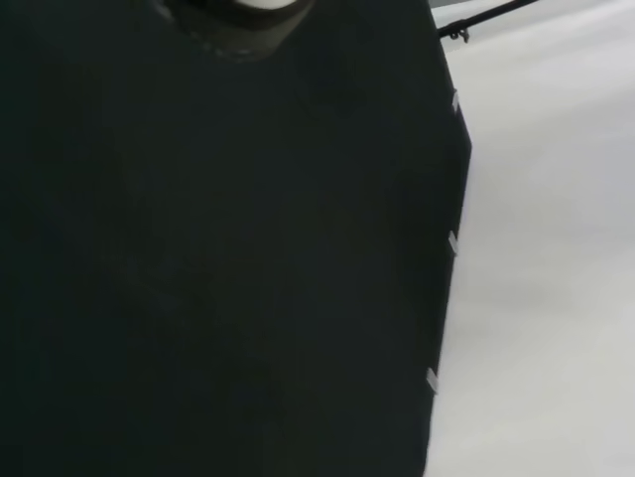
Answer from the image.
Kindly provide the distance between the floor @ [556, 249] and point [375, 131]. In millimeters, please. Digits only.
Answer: 366
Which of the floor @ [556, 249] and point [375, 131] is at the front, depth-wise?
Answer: point [375, 131]
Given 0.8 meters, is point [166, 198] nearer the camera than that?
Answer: Yep.
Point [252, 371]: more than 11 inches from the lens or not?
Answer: Yep.
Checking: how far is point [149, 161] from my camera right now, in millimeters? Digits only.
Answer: 401
